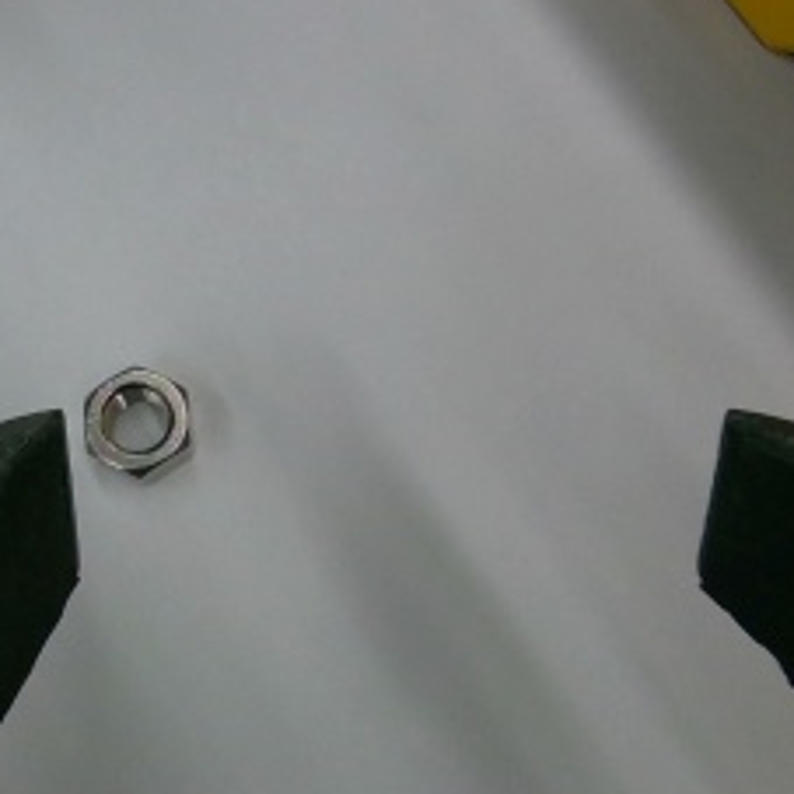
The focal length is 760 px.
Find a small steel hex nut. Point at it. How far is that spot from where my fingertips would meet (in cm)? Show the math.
Where the fingertips would meet: pixel (380, 442), depth ~ 11.2 cm
Small steel hex nut: pixel (134, 390), depth ~ 15.9 cm
Ahead = object depth - fingertip depth = 15.9 - 11.2 = 4.7 cm
Right of the fingertips ~ -4.8 cm
Down from the fingertips ~ -0.8 cm
Distance = sqrt(ahead**2 + right**2 + down**2) = sqrt(4.7**2 + (-4.8)**2 + (-0.8)**2) = 6.8 cm
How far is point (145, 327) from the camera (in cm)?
17.1
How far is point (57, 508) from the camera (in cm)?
9.4
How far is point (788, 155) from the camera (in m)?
0.198
